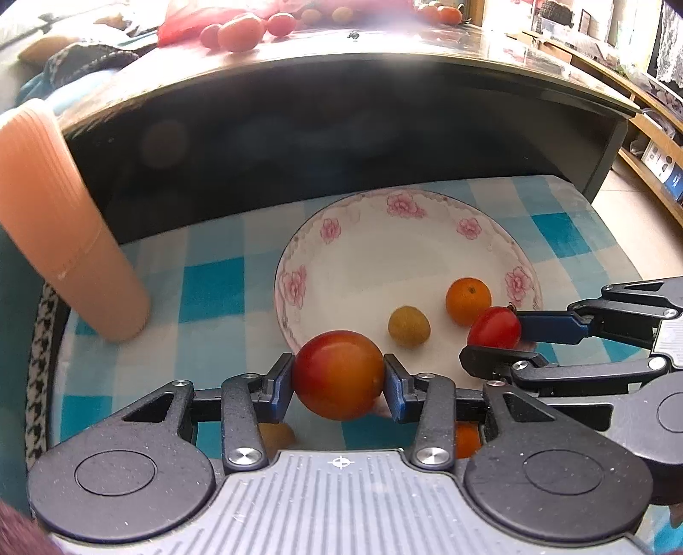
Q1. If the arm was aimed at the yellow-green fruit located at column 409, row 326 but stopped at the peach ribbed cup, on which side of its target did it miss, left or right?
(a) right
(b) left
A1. b

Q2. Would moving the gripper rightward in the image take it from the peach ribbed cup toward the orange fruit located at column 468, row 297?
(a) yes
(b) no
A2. a

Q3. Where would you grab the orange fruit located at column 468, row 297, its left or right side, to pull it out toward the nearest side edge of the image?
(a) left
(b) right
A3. b

